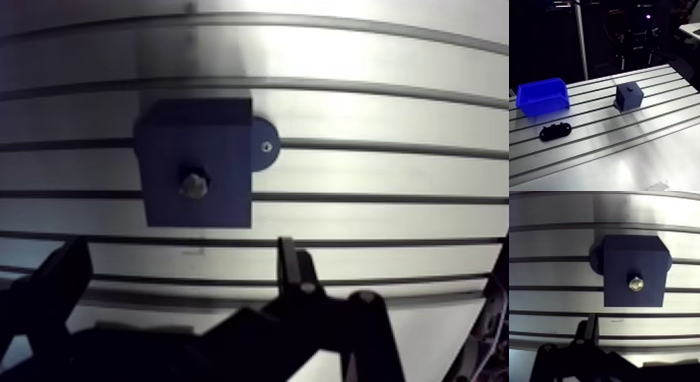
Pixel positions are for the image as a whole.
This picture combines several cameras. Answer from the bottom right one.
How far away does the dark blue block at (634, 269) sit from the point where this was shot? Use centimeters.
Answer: 24.6 centimeters
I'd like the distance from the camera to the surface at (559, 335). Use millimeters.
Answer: 395 millimeters
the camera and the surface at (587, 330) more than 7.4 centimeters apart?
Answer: yes
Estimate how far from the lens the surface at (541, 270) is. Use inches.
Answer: 12.9 inches
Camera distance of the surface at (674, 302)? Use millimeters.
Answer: 346 millimeters
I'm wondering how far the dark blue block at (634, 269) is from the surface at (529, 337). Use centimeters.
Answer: 26.4 centimeters
